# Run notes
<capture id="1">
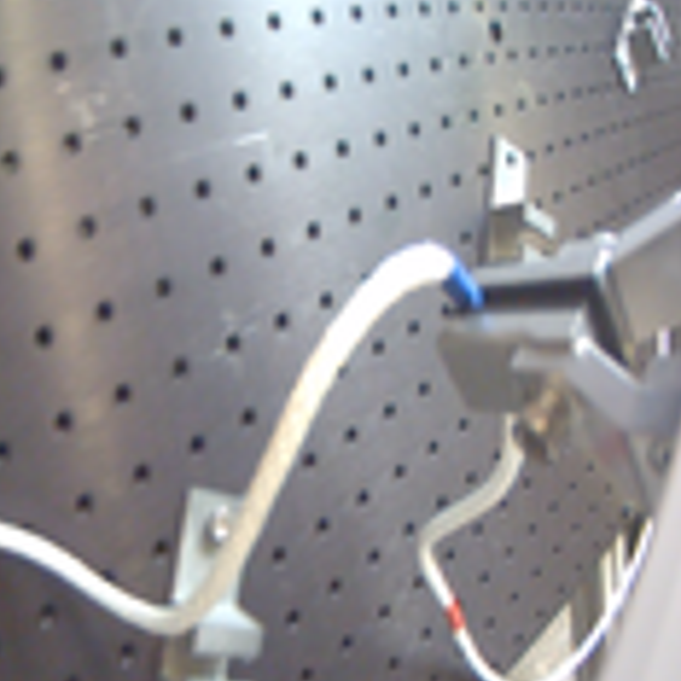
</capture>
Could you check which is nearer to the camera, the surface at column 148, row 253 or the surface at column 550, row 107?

I'd say the surface at column 148, row 253.

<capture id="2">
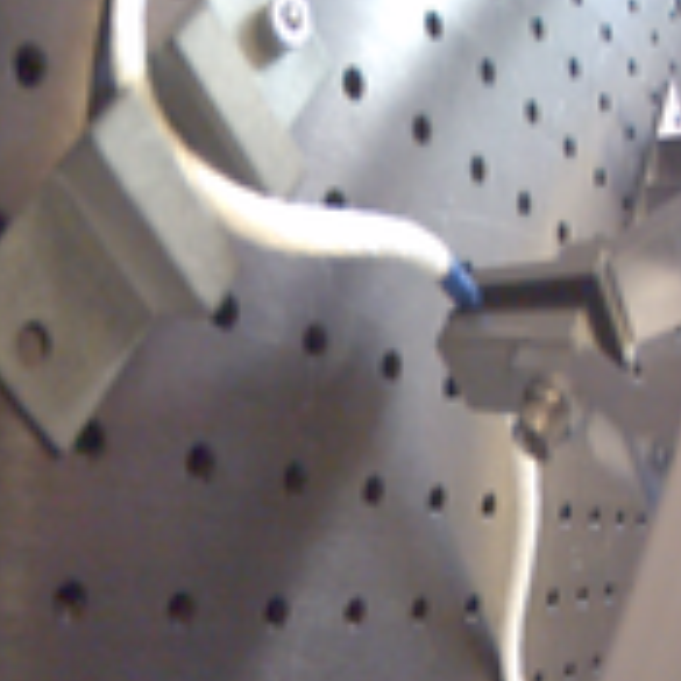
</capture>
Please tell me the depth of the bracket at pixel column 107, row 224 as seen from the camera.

3.9 inches or so.

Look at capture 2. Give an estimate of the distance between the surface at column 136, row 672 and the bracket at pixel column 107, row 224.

That's roughly 2.8 inches.

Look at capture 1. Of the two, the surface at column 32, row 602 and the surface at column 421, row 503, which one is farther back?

That would be the surface at column 421, row 503.

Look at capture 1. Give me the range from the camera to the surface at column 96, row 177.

8.5 inches from the camera.

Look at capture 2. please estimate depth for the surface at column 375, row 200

Estimated at 6.0 inches.

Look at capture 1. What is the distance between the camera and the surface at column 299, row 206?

Close to 10.6 inches.

